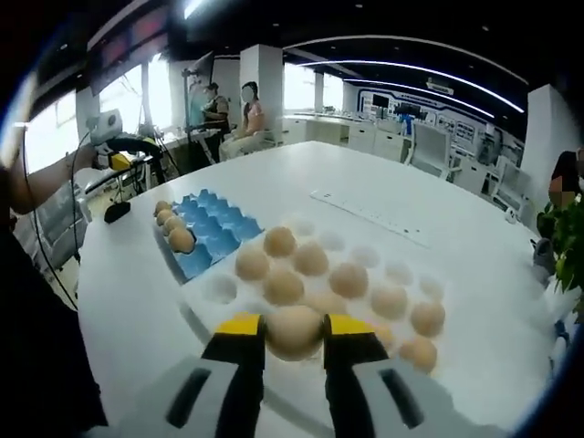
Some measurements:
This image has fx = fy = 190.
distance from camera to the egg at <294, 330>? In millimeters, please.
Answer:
96
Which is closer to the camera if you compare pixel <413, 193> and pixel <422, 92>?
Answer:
pixel <413, 193>
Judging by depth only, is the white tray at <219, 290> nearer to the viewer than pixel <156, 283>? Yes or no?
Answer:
yes
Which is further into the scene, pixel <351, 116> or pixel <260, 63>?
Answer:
pixel <351, 116>
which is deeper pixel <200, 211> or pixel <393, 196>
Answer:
pixel <393, 196>
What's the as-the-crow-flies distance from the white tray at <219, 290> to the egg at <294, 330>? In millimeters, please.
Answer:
130
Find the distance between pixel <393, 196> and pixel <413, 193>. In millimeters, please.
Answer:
95
